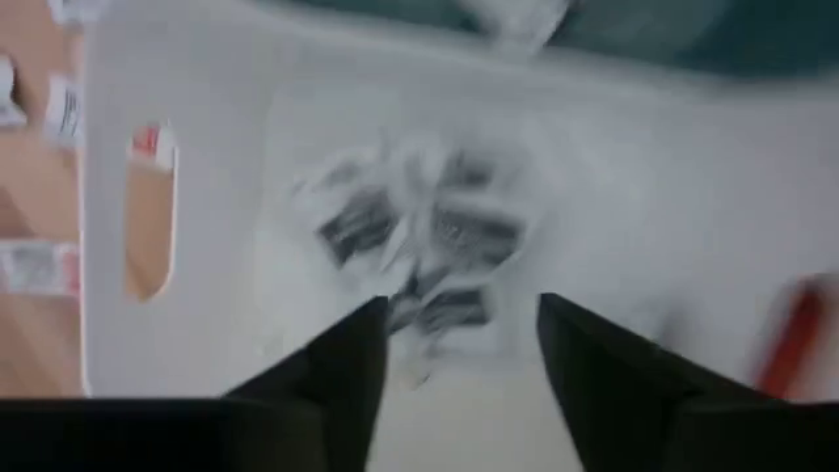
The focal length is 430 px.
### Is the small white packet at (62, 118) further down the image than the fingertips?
no

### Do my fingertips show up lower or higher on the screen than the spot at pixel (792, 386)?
higher

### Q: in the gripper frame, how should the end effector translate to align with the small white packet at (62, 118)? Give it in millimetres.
left by 179 millimetres; up by 38 millimetres

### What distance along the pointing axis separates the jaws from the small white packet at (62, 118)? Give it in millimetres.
108 millimetres

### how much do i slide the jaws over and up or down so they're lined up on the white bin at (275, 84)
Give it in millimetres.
left by 71 millimetres; up by 53 millimetres

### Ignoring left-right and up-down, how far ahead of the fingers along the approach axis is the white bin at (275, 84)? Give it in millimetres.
89 millimetres

